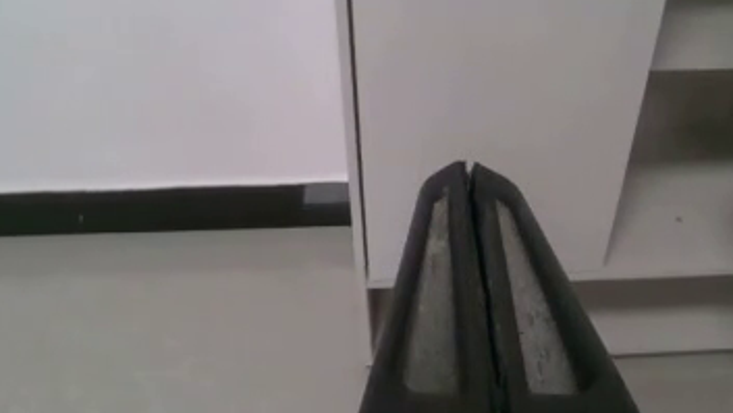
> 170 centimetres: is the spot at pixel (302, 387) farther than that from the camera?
No.
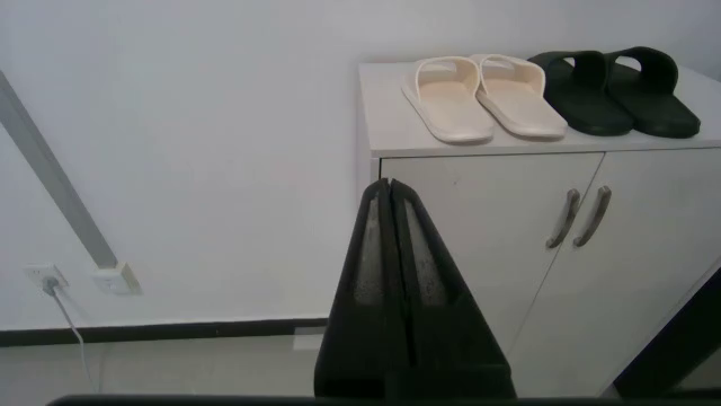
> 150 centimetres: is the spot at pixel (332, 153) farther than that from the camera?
No.
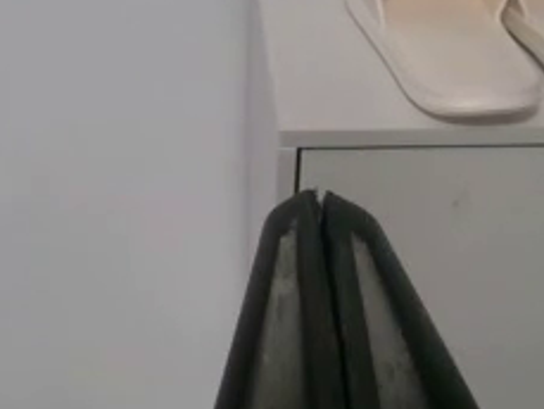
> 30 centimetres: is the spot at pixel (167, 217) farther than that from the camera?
Yes.
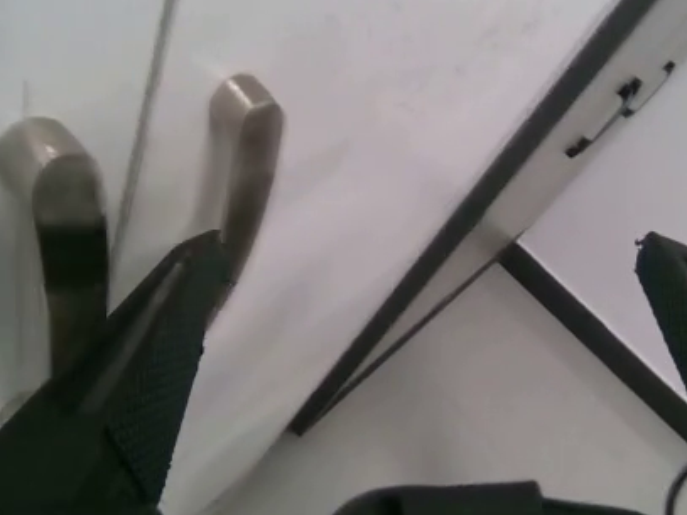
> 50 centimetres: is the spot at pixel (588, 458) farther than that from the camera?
Yes.
